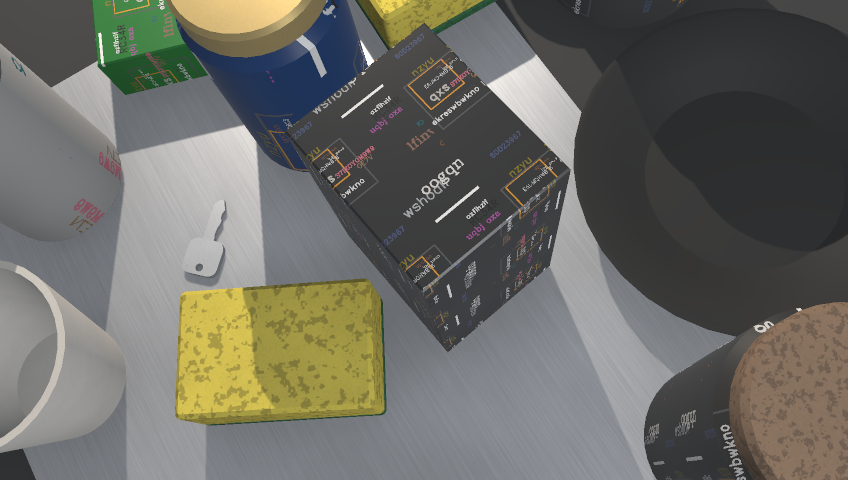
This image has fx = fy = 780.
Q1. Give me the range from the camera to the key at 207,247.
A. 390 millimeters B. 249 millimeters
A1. A

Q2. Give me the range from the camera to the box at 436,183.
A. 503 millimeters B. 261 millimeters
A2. B

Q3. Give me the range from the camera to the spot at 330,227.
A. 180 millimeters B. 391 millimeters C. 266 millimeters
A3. B

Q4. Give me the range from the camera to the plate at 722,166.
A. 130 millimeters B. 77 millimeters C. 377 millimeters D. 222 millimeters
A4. C

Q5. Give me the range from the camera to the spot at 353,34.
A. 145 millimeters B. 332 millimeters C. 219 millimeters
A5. B

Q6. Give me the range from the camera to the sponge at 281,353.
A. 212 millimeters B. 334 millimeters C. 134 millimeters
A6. B

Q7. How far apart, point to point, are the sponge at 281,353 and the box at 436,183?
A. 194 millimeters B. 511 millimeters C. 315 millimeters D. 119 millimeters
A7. D

